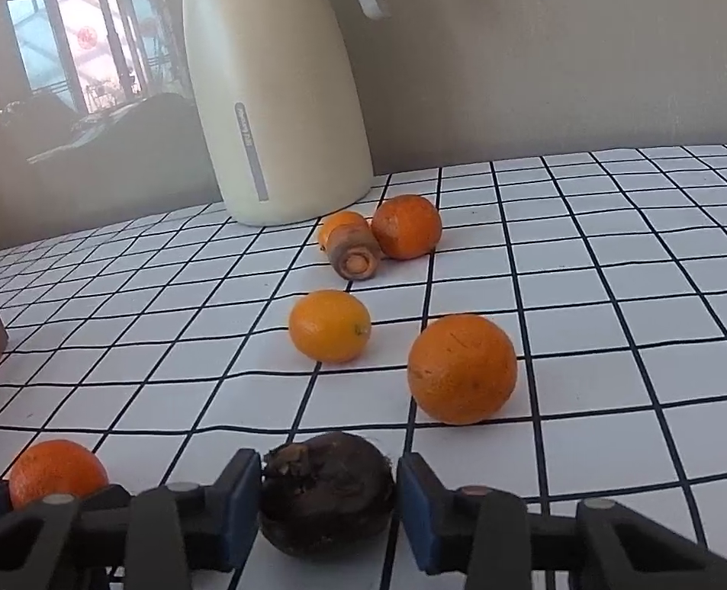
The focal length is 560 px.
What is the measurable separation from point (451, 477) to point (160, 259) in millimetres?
341

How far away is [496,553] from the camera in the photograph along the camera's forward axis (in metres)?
0.073

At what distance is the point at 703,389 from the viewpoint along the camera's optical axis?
0.192 metres

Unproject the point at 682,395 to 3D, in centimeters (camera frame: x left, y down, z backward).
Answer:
(-12.3, 3.6, -19.2)

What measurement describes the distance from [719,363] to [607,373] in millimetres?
51

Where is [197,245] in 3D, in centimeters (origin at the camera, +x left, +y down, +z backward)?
(13.7, -4.3, -46.0)

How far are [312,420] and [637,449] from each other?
127 millimetres

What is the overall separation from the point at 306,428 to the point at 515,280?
143 millimetres

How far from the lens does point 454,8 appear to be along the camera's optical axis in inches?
18.90

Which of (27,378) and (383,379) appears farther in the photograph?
(27,378)

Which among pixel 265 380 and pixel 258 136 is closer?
pixel 265 380

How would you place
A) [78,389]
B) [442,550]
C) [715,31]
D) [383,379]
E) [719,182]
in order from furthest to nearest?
[715,31]
[719,182]
[78,389]
[383,379]
[442,550]

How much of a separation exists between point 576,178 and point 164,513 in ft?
1.388

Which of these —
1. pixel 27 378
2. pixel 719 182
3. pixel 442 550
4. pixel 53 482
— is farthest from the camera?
pixel 719 182

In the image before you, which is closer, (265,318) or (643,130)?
(265,318)

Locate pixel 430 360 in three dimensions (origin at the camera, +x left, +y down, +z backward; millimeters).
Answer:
(-23, 22, -195)

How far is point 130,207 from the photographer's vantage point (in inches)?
24.76

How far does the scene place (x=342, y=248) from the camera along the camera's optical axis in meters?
0.325

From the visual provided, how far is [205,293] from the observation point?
0.368 meters

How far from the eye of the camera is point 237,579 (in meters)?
0.158

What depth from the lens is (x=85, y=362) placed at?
312 mm

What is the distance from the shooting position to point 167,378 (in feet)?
0.915

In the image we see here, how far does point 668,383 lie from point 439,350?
96 millimetres
